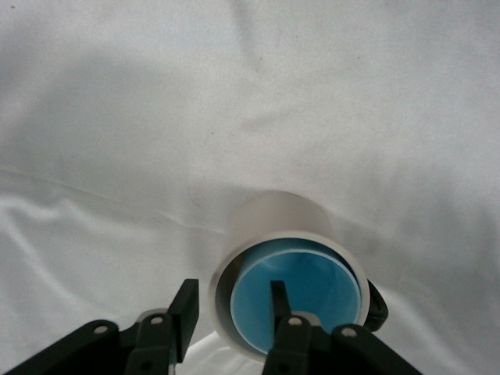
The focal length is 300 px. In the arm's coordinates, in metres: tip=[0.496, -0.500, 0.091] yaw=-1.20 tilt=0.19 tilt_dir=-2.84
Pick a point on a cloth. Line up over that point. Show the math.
Cloth: pixel (151, 115)
Going straight down, the gripper lands at: (234, 293)
Gap right in the image ≈ -0.064 m
Gap up in the image ≈ 0.099 m
Image right, in the arm's axes = (cos(yaw), sin(yaw)) = (cos(-1.20), sin(-1.20)) = (0.362, -0.932)
Image up, in the arm's axes = (-sin(yaw), cos(yaw)) = (0.932, 0.362)
Move = gap right * image right + gap up * image up = -0.064 * (0.362, -0.932) + 0.099 * (0.932, 0.362) = (0.069, 0.095) m
Target = tip + move = (0.496, -0.500) + (0.069, 0.095) = (0.565, -0.405) m
Distance to move = sqrt(0.069^2 + 0.095^2) = 0.117 m
Lined up already (within 0.02 m)? 0.117 >= 0.02, so no
